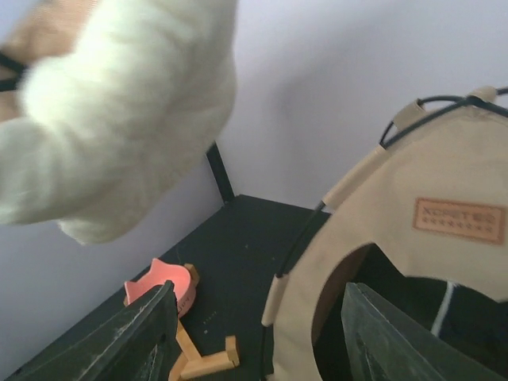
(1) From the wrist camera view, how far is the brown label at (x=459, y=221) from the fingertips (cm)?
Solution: My estimate: 22.7cm.
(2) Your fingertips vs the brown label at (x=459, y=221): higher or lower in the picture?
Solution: The fingertips are lower in the picture.
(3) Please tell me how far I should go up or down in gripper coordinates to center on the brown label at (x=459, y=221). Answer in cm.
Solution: Move 5.9cm down.
